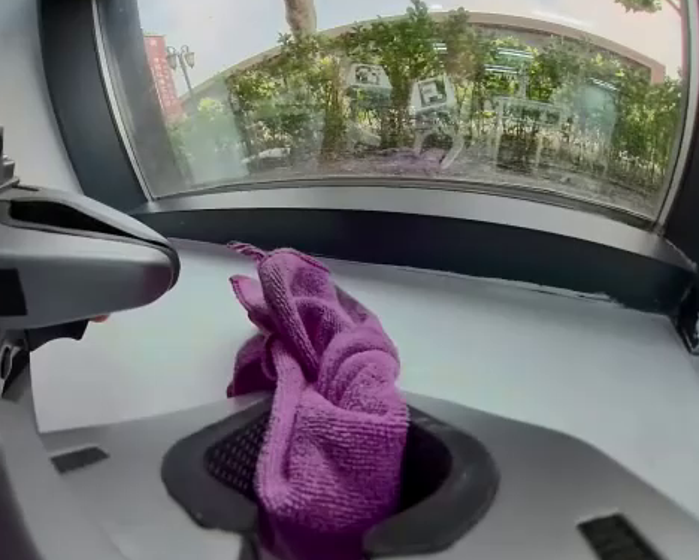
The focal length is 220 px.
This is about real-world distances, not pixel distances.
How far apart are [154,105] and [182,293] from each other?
1.358 ft

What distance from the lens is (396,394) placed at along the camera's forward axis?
80 millimetres

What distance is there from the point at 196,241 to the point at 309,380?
0.300 meters

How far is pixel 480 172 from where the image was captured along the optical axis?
0.653 ft

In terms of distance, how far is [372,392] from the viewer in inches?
3.15

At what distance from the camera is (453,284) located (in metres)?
0.173

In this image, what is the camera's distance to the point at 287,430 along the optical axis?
2.79 inches

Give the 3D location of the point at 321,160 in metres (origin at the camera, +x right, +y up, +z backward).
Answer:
(-0.032, 0.145, -0.253)

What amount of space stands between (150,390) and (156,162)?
0.512 m

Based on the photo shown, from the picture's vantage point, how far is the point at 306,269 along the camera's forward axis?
0.377ft

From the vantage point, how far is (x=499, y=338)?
133 mm

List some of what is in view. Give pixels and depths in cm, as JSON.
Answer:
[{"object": "crumpled purple cloth", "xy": [321, 402], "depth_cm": 7.9}]

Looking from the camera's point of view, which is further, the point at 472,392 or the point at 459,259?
the point at 459,259

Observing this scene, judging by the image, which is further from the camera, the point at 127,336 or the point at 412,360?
the point at 127,336

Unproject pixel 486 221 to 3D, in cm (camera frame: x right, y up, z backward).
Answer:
(9.7, 4.1, -14.6)

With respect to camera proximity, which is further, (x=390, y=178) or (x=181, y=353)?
(x=390, y=178)

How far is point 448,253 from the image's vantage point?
0.556ft

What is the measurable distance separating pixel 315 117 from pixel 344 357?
0.258m
